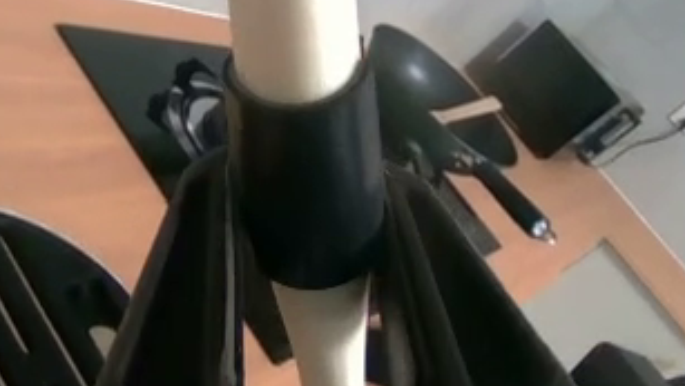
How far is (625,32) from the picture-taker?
177.8 cm

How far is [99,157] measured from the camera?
25.28 inches

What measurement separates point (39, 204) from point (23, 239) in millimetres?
329

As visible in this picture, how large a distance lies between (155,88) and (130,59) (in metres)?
0.04

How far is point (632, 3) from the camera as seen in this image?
1803mm

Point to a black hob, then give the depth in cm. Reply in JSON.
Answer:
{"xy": [126, 74], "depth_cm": 76.4}

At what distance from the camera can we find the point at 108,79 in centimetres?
73.3

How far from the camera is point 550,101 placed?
1663mm

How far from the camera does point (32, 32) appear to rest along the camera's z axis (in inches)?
27.15

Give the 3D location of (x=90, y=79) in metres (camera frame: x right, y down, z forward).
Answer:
(-0.257, -0.116, 0.709)

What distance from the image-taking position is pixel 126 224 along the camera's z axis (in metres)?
0.61

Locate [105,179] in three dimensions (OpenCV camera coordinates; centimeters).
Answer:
(-21.4, -1.3, 63.0)

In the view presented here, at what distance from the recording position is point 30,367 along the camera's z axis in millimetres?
212
